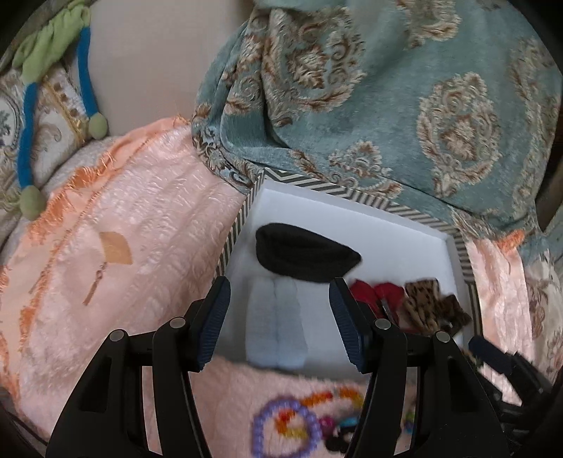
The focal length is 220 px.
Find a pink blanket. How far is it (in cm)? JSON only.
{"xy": [170, 235], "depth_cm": 23.9}
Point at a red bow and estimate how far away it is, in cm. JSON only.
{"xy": [373, 294], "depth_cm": 20.3}
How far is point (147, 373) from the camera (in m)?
0.13
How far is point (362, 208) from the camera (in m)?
0.29
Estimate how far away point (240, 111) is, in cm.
29.5
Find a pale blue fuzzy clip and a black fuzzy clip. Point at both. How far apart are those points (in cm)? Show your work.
Pale blue fuzzy clip: pixel (276, 324), depth ~ 16.2 cm
Black fuzzy clip: pixel (303, 254), depth ~ 20.1 cm
Gap across the image ~ 5.8 cm
Depth gap = 20.1 - 16.2 = 3.9 cm
Total distance = sqrt(gap across the image**2 + depth gap**2) = sqrt(5.8**2 + 3.9**2) = 7.0 cm
